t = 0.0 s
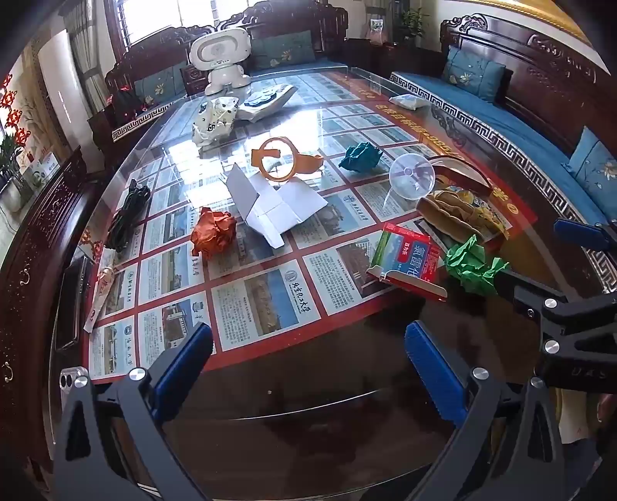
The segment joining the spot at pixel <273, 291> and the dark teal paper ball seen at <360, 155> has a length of 8.6 in.
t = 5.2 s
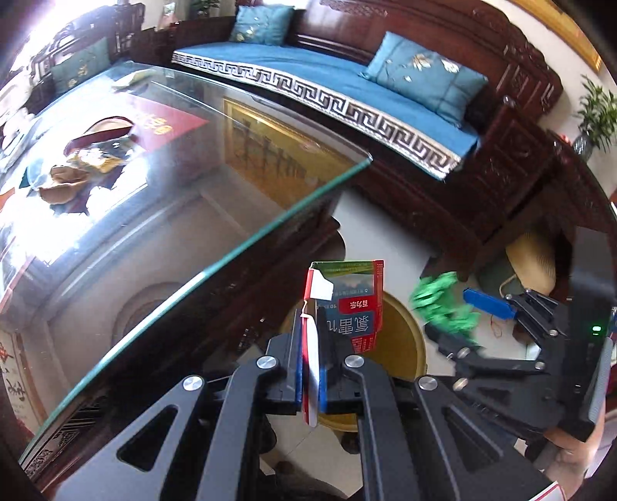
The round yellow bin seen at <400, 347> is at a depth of 18.1 in.
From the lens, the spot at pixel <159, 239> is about 6.4 in away.
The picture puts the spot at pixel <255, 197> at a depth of 8.0 in.
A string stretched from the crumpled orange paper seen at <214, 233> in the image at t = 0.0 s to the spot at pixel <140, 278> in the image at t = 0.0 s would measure 5.1 in.
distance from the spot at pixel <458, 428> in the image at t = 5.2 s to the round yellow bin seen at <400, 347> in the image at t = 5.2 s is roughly 18.3 in
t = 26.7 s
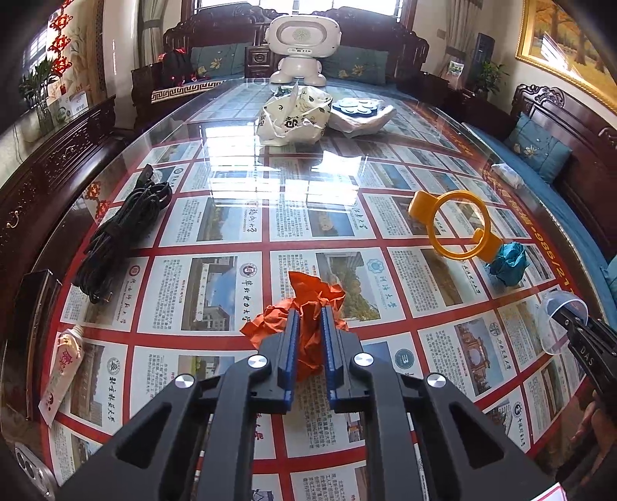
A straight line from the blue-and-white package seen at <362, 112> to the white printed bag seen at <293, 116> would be 6.1 in long.
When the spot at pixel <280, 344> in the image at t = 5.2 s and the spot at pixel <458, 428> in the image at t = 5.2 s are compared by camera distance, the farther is the spot at pixel <280, 344> in the image at t = 5.2 s.
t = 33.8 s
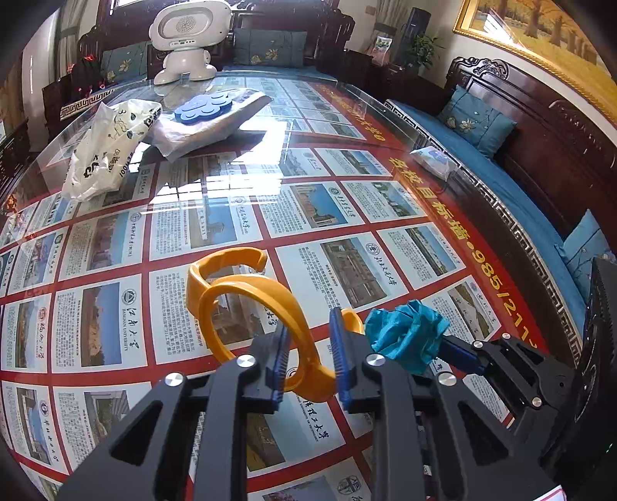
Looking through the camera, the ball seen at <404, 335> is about 4.9 in away.
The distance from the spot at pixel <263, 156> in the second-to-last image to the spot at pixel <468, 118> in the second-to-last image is 60.8 in.
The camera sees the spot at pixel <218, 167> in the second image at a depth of 8.5 in.
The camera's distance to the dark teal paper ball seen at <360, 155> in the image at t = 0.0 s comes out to 12.0 in.
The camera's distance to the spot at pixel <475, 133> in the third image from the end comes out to 28.5 in.
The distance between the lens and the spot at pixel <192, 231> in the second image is 6.8 in.
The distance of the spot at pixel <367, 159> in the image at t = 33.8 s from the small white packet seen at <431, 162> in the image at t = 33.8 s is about 5.1 in.
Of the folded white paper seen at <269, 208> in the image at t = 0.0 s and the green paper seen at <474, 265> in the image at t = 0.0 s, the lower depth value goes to the green paper.
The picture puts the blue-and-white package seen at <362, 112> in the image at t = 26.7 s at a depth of 14.7 in.
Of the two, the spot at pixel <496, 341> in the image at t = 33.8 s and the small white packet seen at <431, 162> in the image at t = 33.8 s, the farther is the small white packet seen at <431, 162> in the image at t = 33.8 s.
